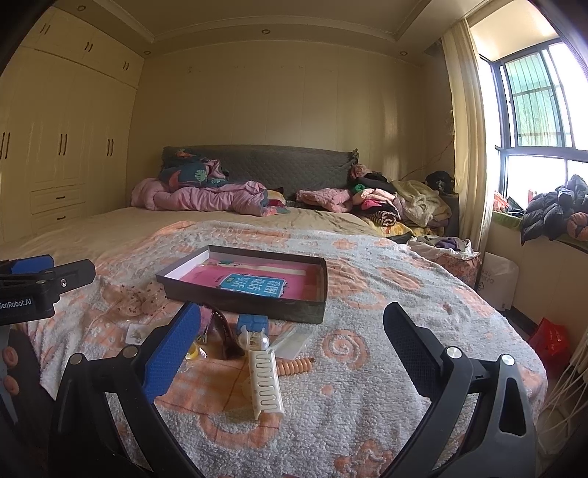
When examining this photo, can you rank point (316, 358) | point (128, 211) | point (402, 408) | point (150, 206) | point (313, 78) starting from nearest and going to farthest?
point (402, 408), point (316, 358), point (128, 211), point (150, 206), point (313, 78)

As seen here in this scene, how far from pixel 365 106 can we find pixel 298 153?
102.5 centimetres

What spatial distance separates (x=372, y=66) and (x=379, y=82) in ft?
0.822

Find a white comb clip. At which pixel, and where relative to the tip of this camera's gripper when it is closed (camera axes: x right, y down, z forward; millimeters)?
(263, 382), offset (-28, 96, 51)

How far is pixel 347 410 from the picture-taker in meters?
0.178

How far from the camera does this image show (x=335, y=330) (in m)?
0.307

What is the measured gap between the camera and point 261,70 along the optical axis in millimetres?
2085

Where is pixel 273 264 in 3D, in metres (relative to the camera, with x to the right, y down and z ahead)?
(-0.044, 0.057, 0.545)

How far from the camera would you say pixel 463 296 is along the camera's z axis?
40.2 centimetres

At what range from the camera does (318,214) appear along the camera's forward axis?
1.669 metres

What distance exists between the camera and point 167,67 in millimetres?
2001

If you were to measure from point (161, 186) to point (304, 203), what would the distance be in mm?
1243

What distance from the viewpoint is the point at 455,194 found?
1.618 meters

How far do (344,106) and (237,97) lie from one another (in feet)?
4.049

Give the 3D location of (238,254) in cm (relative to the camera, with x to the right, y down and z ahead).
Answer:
(-13.4, 3.2, 55.7)

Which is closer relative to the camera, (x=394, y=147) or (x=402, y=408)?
(x=402, y=408)

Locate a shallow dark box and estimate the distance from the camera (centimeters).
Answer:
[242, 300], 33.2 centimeters

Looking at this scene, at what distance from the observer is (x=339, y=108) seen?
7.241 ft

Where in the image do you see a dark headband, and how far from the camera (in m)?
(224, 335), 0.269 m

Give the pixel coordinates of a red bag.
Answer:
[551, 338]

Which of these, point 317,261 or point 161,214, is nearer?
point 317,261

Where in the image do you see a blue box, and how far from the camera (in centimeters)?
[252,324], 28.6 centimeters
